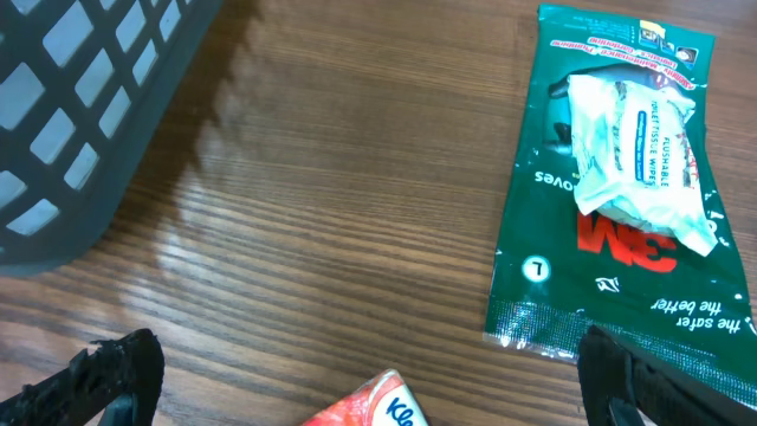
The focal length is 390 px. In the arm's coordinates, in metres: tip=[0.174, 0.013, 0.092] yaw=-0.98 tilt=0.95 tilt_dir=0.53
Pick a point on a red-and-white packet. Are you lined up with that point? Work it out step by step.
Red-and-white packet: pixel (382, 406)
Going straight down, the gripper lands at: (357, 383)
Gap right in the image ≈ 0.011 m
Gap up in the image ≈ -0.011 m
Image right, in the arm's axes = (cos(yaw), sin(yaw)) = (cos(-0.98), sin(-0.98)) = (0.557, -0.830)
Image up, in the arm's axes = (-sin(yaw), cos(yaw)) = (0.830, 0.557)
Move = gap right · image right + gap up · image up = 0.011 · (0.557, -0.830) + (-0.011) · (0.830, 0.557) = (-0.003, -0.015) m
Target = tip + move = (0.174, 0.013) + (-0.003, -0.015) = (0.171, -0.002) m
Distance to move = √((-0.003)² + (-0.015)²) = 0.015 m
Lined up (within 0.02 m)? 0.015 < 0.02, so yes
